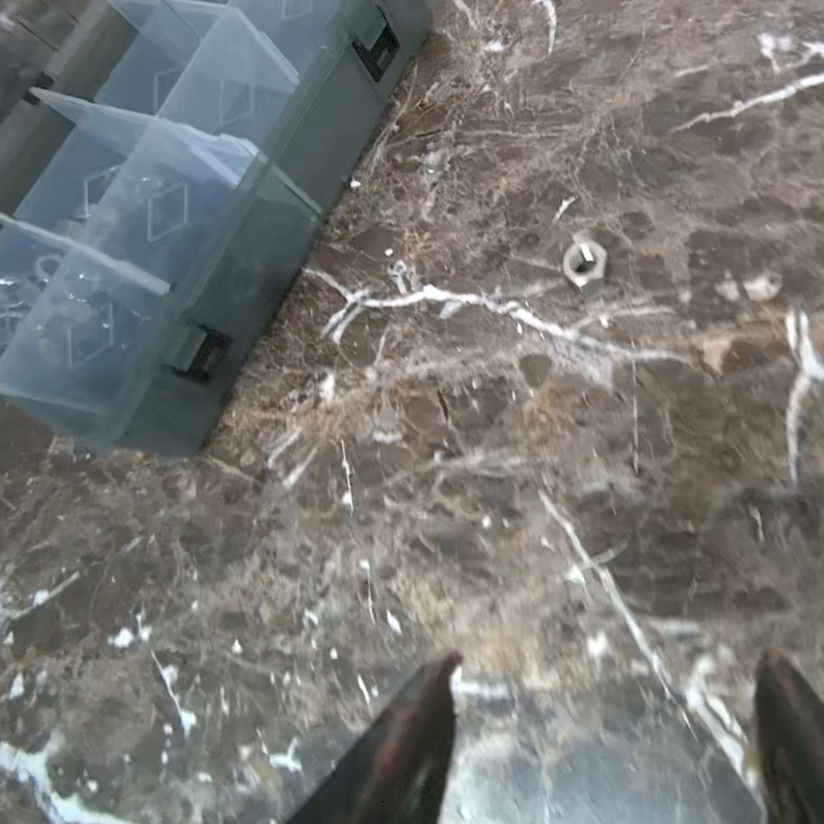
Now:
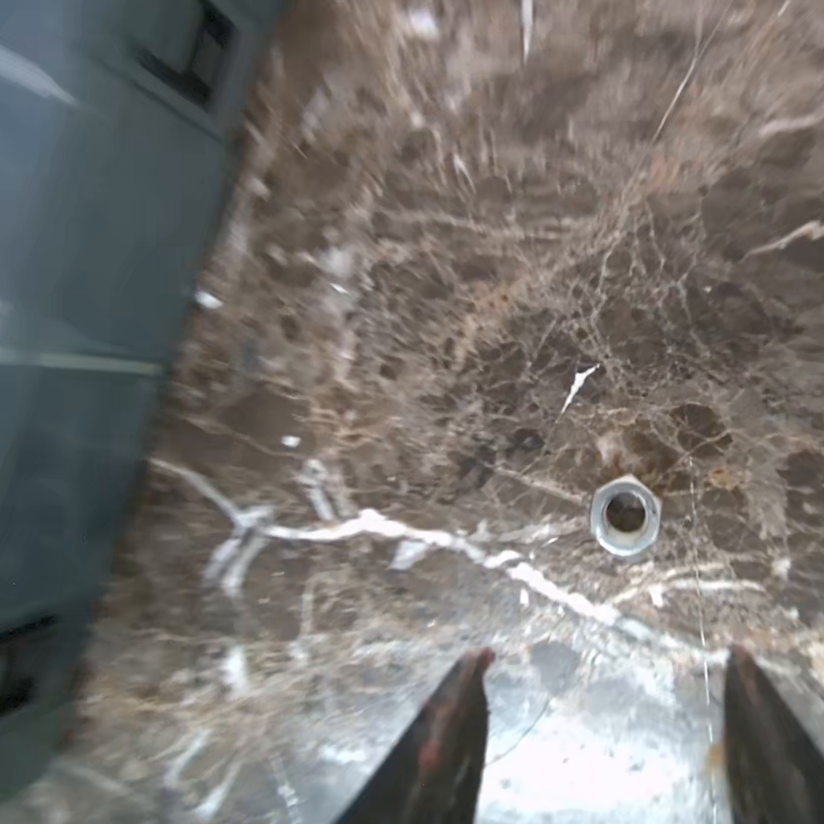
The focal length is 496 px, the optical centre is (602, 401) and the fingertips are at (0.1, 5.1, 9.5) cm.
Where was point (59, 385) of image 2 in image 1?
[267, 208]
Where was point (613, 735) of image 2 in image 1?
[571, 410]
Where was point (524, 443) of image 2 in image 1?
[528, 241]
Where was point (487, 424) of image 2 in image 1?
[507, 232]
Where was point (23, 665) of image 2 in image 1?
[210, 361]
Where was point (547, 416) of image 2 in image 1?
[544, 225]
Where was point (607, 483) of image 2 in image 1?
[572, 249]
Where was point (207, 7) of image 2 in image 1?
[387, 28]
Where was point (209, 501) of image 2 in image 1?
[333, 289]
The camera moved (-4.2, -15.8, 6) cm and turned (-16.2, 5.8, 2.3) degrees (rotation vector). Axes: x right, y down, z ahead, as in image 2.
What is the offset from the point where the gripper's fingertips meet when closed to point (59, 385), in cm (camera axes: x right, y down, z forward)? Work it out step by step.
In image 1: (267, 208)
Lens distortion: small
Without the rotation = (267, 208) rotated by (16.2, -5.8, -2.3) degrees = (103, 12)
Parallax in y = 12 - 385 = -373 px
Pixels from centre = 12 - 401 = -389 px
Depth = (focal length · move down - pixels from centre · move ahead) / parallax = (496 · (-15.8) - (-389) · 6) / (-373) = (-7836.8 - (-2334)) / (-373) = -5502.8 / (-373) = 14.8 cm
Right of the camera = (x - centre x) · depth / focal length = (59 - 602) · 14.8 / 496 = -16.2 cm
Down from the camera = (y - centre y) · depth / focal length = (385 - 401) · 14.8 / 496 = -0.5 cm
From the fingertips = (right, down, depth) - fingertips = (-16.2, -0.5, 14.8) - (0.1, 5.1, 9.5) = (-16.3, -5.6, 5.3) cm
Would closing now pinch that exact spot? no
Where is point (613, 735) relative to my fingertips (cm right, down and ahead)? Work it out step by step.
In image 1: (571, 410)
Lens distortion: small
Without the rotation = (571, 410) rotated by (16.2, -5.8, -2.3) degrees = (515, 268)
Parallax in y = 268 - 735 = -467 px
Pixels from centre = 268 - 401 = -133 px
Depth = (focal length · move down - pixels from centre · move ahead) / parallax = (496 · (-15.8) - (-133) · 6) / (-467) = (-7836.8 - (-798)) / (-467) = -7038.8 / (-467) = 15.1 cm
Right of the camera ≈ 0.4 cm
Down from the camera ≈ 9.5 cm
From the fingertips = (right, down, depth) - fingertips = (0.4, 9.5, 15.1) - (0.1, 5.1, 9.5) = (0.3, 4.4, 5.6) cm
Would closing now pinch that exact spot? no
